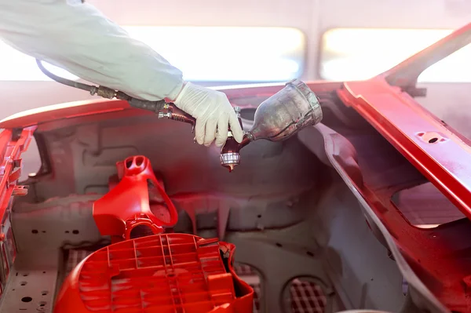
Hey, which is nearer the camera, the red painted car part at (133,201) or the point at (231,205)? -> red painted car part at (133,201)
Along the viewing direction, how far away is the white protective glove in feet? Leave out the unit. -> 5.2
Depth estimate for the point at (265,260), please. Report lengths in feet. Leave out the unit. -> 6.4
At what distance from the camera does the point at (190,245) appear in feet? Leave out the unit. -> 5.1
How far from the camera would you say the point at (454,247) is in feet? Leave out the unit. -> 4.8
